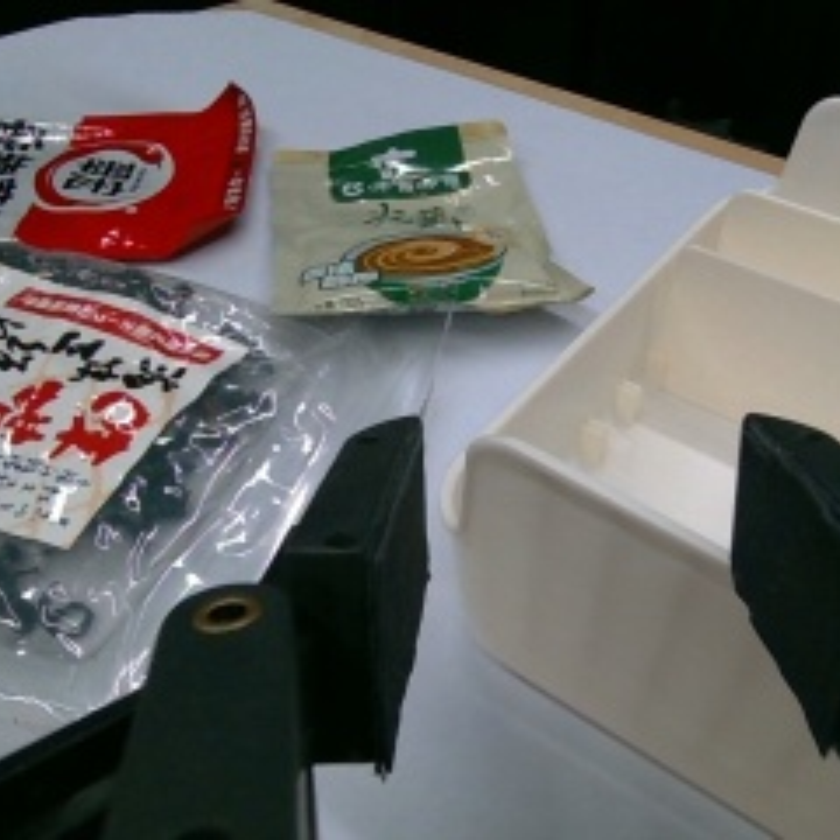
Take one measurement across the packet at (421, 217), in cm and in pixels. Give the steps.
Real size ≈ 13.1 cm
Opposite edges: (275, 221), (538, 214)
Apparent size = √((538 − 275)² + (221 − 214)²) = 263 px
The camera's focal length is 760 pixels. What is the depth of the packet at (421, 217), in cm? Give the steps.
Distance from the camera = focal length × real size / apparent size = 760 × 13.1 / 263 = 37.9 cm
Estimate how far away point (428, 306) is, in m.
0.304
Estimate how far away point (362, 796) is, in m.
0.180
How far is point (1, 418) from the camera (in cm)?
23.1
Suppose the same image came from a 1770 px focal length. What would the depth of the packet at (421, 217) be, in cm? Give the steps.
Distance from the camera = focal length × real size / apparent size = 1770 × 13.1 / 263 = 88.2 cm
